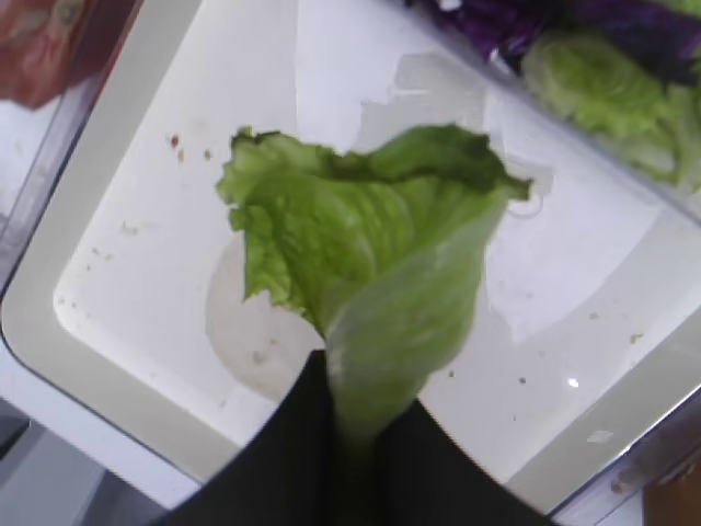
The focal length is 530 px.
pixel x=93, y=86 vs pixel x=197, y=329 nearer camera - pixel x=93, y=86
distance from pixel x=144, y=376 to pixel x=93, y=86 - 14.4cm
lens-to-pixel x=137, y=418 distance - 26.2cm
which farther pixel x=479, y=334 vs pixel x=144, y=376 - pixel x=144, y=376
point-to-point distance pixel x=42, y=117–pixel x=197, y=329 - 11.7cm
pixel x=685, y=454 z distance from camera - 21.5cm
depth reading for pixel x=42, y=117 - 23.8cm
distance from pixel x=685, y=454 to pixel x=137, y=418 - 24.2cm
